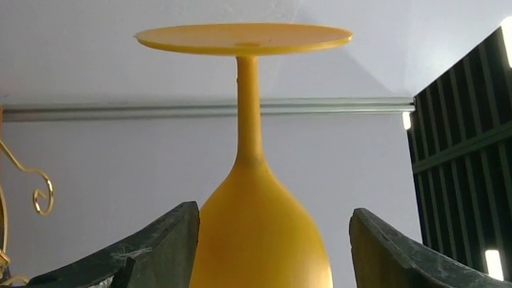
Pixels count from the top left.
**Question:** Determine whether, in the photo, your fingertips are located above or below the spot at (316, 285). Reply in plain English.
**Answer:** The fingertips appear above the spot at (316, 285) in the photo.

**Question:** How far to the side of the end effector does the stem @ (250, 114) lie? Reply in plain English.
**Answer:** Best guess: 9 millimetres left.

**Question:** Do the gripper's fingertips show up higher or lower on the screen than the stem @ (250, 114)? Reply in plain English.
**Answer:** The gripper's fingertips are lower in the picture.

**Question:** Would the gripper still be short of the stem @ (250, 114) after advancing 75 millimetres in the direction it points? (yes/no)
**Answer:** no

